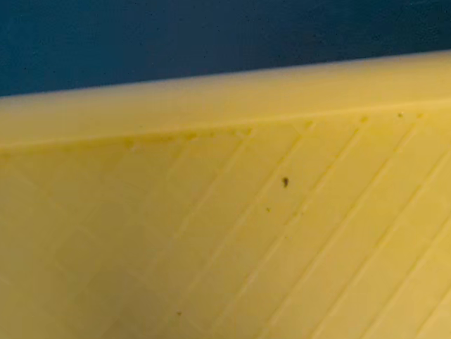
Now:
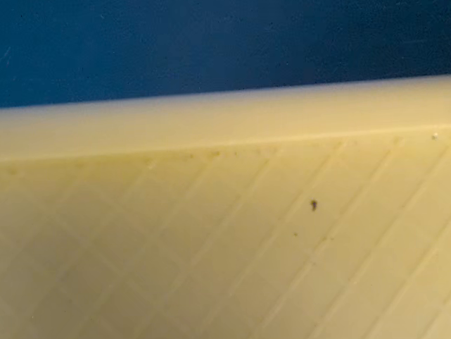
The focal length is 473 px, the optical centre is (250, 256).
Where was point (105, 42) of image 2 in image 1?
[104, 13]
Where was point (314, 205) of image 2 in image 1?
[285, 182]
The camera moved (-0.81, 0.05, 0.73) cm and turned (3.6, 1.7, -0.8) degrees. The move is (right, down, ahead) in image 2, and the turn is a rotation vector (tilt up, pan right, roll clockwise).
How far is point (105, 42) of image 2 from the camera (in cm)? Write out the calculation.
Same point in image 1: (104, 13)
Lens distortion: small, but non-square pixels can throw off triangulation
Depth ~ 32.6 cm
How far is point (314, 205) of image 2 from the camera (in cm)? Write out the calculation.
Same point in image 1: (285, 182)
Lens distortion: small, but non-square pixels can throw off triangulation
Depth ~ 10.5 cm
